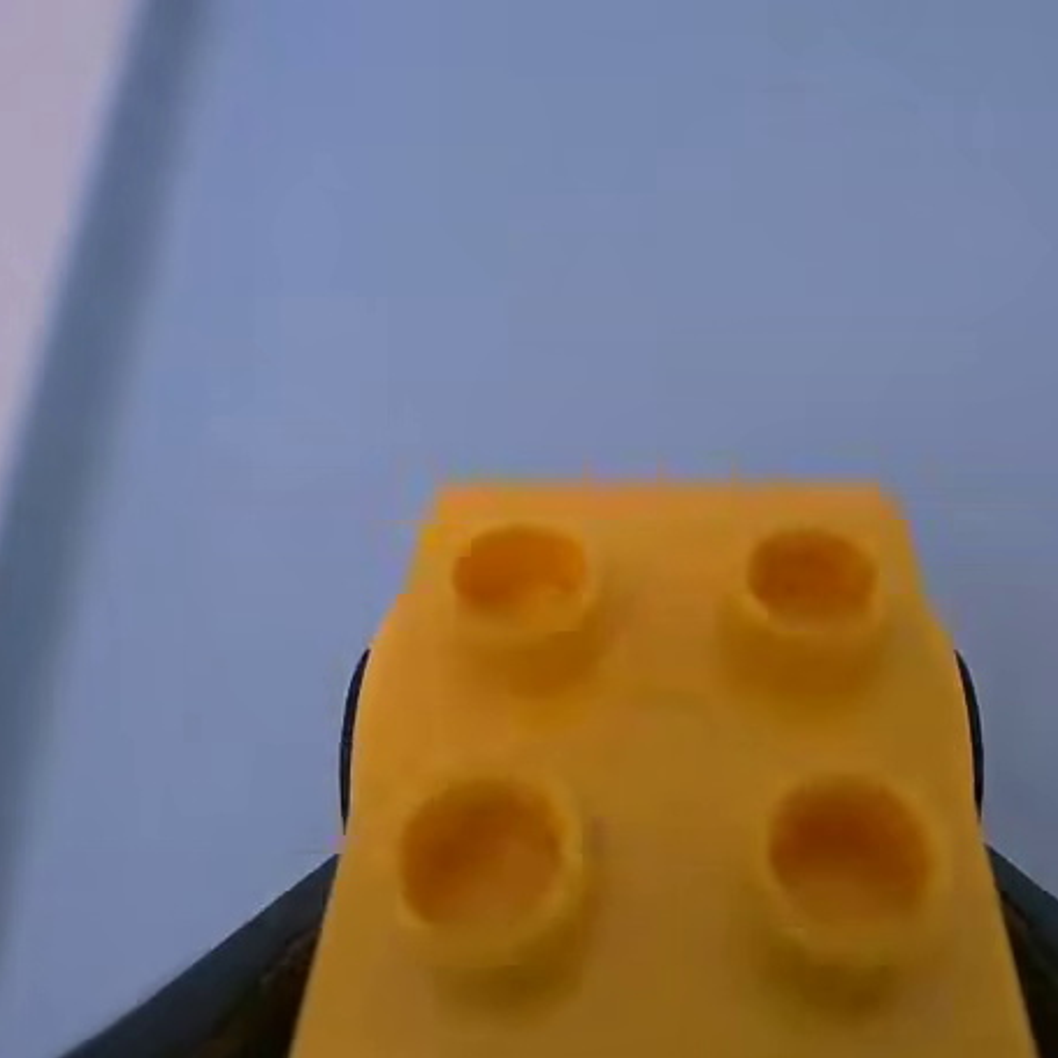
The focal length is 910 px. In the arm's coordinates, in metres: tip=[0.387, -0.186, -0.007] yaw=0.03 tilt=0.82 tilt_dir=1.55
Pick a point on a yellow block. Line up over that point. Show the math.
Yellow block: pixel (660, 722)
Spot straight below the gripper: (665, 901)
Error right in the picture ≈ -0.002 m
Error up in the picture ≈ 0.012 m
Picture right, in the arm's axes = (cos(yaw), sin(yaw)) = (cos(0.03), sin(0.03)) = (1.000, 0.030)
Picture up, in the arm's axes = (-sin(yaw), cos(yaw)) = (-0.030, 1.000)
Move = error right × picture right + error up × picture up = -0.002 × (1.000, 0.030) + 0.012 × (-0.030, 1.000) = (-0.002, 0.012) m
Target = tip + move = (0.387, -0.186) + (-0.002, 0.012) = (0.385, -0.174) m
Length of the move = √((-0.002)² + 0.012²) = 0.012 m
Already lined up (within 0.02 m)? 0.012 < 0.02, so yes
